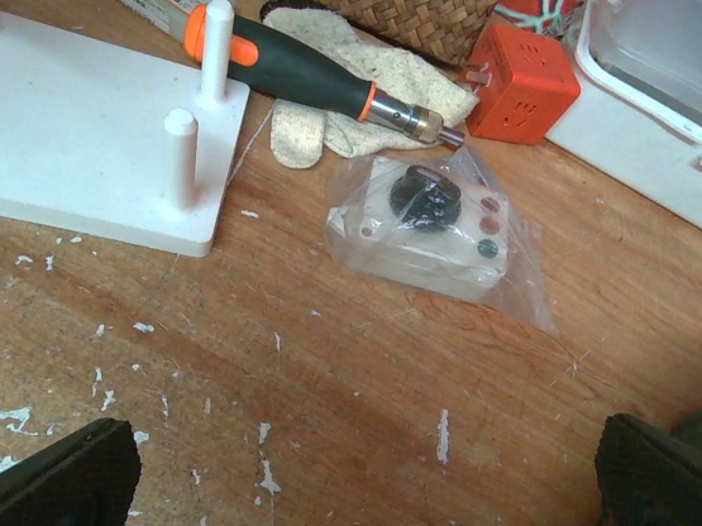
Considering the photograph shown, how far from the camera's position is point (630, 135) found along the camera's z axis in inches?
14.28

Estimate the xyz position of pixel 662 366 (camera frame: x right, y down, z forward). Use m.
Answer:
(0.206, 0.068, 0.316)

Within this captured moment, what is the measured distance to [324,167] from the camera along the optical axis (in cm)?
31.0

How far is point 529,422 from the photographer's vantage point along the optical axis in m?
0.265

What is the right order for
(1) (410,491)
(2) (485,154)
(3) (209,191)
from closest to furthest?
(1) (410,491) < (3) (209,191) < (2) (485,154)

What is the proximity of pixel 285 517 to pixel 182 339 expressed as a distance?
9.2cm

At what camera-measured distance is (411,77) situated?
34.7 centimetres

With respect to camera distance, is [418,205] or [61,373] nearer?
[61,373]

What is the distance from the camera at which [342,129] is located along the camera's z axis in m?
0.320

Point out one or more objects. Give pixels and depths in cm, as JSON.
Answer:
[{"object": "board", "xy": [76, 134], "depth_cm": 25.1}, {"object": "red cube", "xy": [519, 96], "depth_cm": 33.8}]

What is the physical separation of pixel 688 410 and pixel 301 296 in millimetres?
258

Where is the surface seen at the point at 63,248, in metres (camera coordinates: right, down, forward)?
(-0.136, -0.007, 0.235)

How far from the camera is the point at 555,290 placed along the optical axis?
0.321 meters

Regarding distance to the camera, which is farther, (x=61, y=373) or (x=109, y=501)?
(x=61, y=373)

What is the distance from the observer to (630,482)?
0.082 metres

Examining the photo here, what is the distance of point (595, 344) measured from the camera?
30.8cm

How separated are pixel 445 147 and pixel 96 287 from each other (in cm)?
24.1

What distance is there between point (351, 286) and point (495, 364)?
94mm
